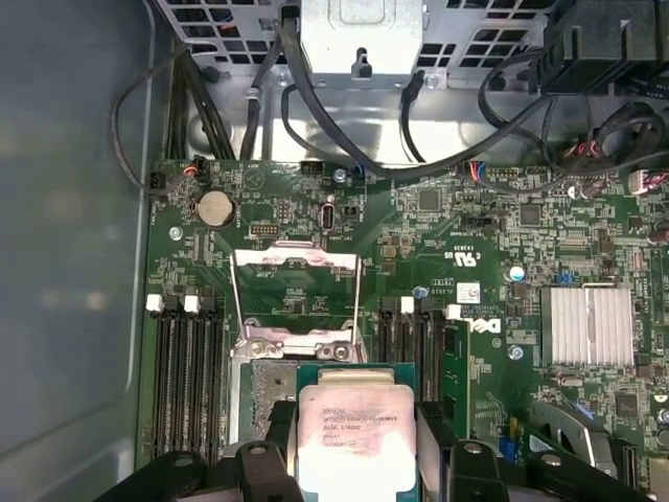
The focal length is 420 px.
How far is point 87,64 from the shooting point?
0.595 feet

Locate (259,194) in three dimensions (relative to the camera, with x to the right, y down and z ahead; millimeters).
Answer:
(-42, -36, 242)

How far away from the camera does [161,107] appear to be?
0.831 feet

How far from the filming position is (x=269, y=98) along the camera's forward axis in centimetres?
26.1

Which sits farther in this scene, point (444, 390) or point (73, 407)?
point (444, 390)

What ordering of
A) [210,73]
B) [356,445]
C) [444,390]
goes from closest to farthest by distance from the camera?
1. [356,445]
2. [444,390]
3. [210,73]

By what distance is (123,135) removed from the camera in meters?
0.215

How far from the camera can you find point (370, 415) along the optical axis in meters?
0.149

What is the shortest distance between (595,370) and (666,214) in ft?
0.325

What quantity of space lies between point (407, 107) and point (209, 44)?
0.393 feet

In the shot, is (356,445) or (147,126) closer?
(356,445)

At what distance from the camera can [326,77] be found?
0.166 meters

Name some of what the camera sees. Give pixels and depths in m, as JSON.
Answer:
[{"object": "finned heatsink", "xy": [586, 326], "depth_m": 0.220}, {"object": "cpu cover", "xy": [305, 255], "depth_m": 0.237}]

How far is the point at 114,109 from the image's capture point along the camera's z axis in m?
0.203

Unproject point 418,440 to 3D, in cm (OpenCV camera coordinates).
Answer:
(3.1, 6.5, 14.6)

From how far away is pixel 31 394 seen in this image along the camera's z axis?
0.155 m

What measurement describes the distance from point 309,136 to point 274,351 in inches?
5.18
